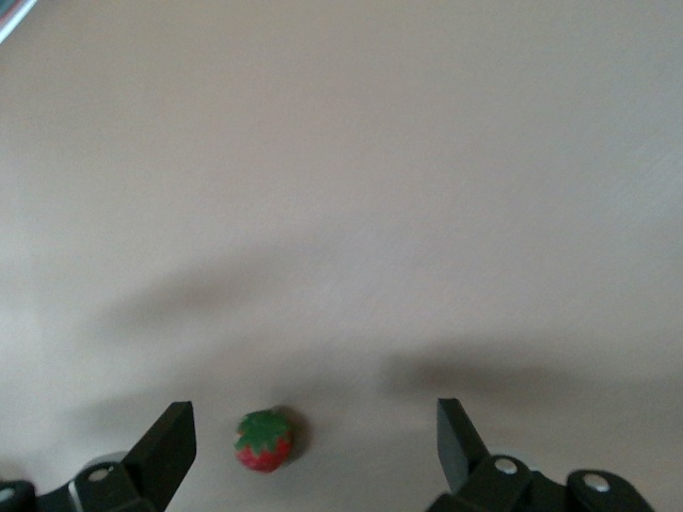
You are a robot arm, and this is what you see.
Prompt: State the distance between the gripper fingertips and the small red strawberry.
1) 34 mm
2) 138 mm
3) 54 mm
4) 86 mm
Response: 4)

